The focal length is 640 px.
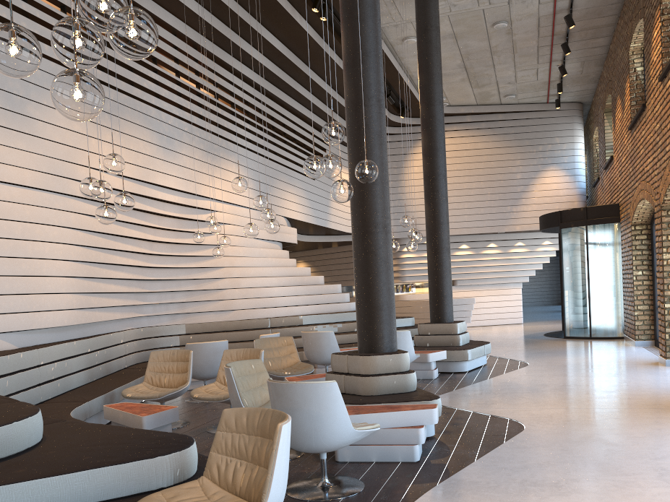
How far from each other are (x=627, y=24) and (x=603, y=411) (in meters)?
8.05

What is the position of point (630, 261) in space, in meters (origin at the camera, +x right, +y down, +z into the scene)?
(5.47, 0.20, 11.80)

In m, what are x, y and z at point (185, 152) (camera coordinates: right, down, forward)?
(-2.20, -1.43, 9.59)

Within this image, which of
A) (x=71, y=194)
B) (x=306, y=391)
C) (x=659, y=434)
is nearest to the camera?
(x=306, y=391)

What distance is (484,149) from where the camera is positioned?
18.1m

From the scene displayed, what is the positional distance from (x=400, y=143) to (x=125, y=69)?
10.9 meters

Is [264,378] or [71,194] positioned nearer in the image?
[264,378]

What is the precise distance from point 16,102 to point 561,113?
14974mm

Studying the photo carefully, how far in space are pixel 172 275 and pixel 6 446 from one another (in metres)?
6.88

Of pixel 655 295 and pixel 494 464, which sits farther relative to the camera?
pixel 655 295

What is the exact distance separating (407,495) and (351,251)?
16.3 m

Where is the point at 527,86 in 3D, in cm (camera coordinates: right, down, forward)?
(481, -407, 1634)

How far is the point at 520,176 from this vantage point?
18.0m

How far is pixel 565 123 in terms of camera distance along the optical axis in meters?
17.9

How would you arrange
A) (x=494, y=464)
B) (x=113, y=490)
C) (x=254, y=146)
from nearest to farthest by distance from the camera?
(x=113, y=490) → (x=494, y=464) → (x=254, y=146)

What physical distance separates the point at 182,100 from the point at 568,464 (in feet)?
24.8

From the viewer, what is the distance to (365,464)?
4.62 meters

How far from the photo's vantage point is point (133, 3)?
8781mm

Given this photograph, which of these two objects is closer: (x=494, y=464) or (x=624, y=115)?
(x=494, y=464)

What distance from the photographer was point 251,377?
5.33 m

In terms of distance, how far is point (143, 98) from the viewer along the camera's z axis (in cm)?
868

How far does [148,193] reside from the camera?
8648 mm

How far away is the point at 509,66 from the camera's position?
14788mm
